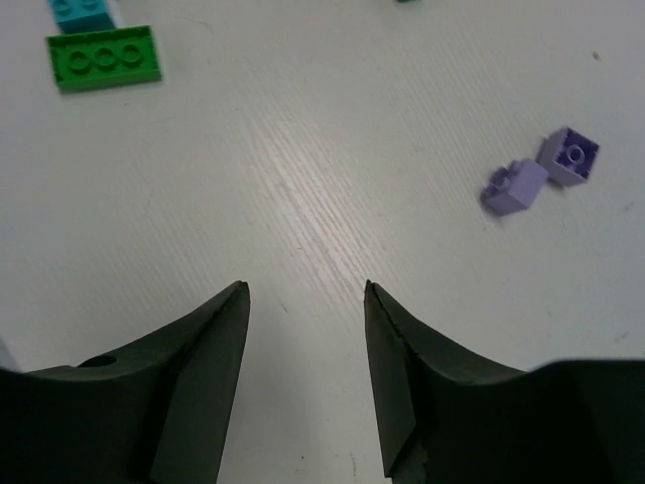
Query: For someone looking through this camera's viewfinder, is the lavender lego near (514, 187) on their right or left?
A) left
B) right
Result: B
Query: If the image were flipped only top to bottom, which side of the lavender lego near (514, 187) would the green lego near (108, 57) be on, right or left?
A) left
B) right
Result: A
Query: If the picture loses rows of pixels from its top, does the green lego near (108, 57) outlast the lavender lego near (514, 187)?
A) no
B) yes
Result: A
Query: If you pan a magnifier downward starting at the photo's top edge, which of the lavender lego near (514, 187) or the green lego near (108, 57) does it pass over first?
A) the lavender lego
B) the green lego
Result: B
